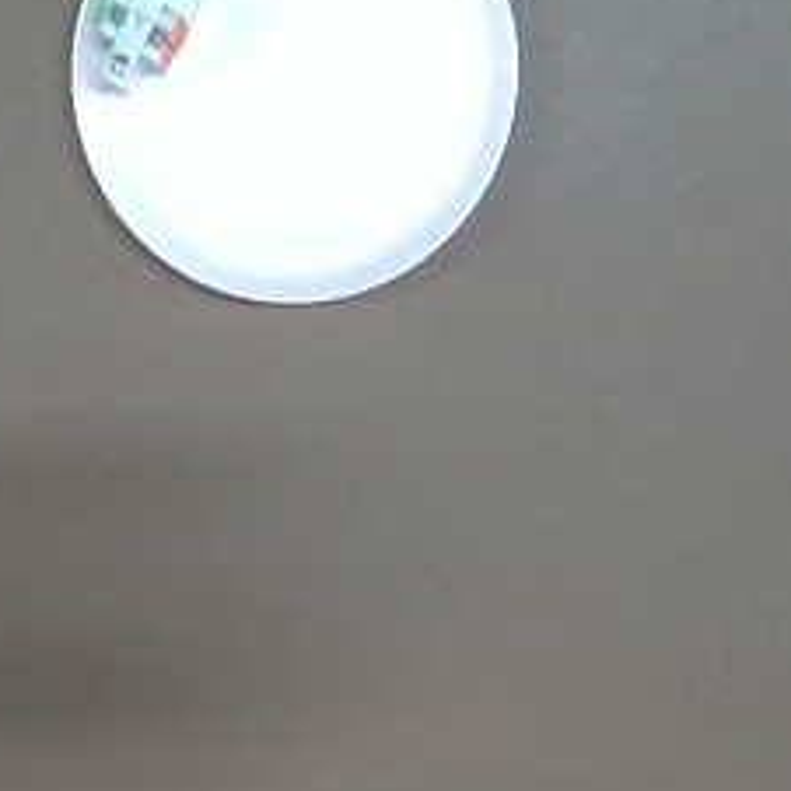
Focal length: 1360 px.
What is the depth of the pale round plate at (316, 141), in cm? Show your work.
True size: about 18.4 cm
Edge pixels: (71, 70), (516, 70)
Size in pixels = 516 - 71 = 445 px
Depth = focal length * true size / size in pixels = 1360 * 18.4 / 445 = 56.2 cm
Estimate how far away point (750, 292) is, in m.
0.587
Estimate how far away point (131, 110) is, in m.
0.569
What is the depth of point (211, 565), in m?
0.621
